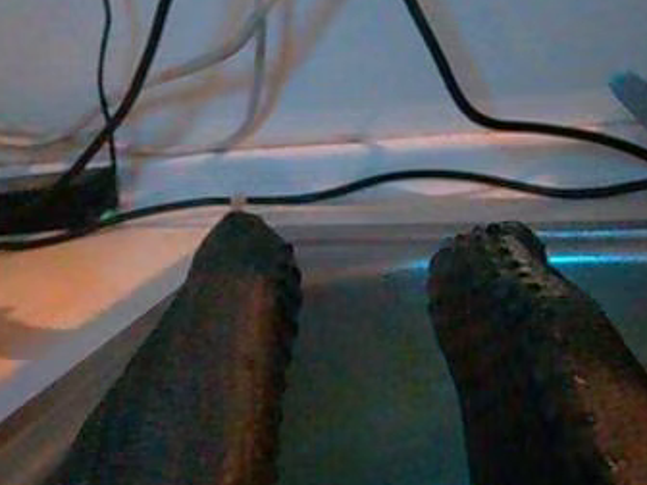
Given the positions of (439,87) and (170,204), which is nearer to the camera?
(439,87)

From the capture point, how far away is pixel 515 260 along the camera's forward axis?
88mm

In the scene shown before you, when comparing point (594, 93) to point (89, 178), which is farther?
point (89, 178)

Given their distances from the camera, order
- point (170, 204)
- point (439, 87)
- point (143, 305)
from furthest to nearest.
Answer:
point (170, 204) > point (439, 87) > point (143, 305)

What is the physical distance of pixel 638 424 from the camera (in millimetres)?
65

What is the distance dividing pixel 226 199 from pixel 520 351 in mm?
457

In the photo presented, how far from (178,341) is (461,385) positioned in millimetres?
39

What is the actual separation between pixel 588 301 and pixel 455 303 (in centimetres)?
2.0

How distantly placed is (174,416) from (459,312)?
42mm

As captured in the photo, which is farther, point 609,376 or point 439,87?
point 439,87

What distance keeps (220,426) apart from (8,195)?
1.755ft

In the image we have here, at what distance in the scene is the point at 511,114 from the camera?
458 millimetres

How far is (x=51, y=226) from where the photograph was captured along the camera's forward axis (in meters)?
0.547

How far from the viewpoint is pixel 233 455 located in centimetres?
6.3

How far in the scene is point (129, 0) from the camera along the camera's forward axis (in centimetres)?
50.5

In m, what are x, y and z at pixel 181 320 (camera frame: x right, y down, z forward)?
(-0.014, 0.008, 0.077)

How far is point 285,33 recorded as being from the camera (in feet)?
1.595

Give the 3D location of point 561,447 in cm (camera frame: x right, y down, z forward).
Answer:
(2.0, 1.7, 6.7)

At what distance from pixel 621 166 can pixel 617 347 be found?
0.383 m

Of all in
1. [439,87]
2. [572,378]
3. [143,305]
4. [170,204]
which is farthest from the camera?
[170,204]

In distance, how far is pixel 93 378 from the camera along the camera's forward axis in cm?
32.7

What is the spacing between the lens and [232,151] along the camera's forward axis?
539 mm

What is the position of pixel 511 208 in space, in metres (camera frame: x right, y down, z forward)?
(0.106, -0.020, 0.436)
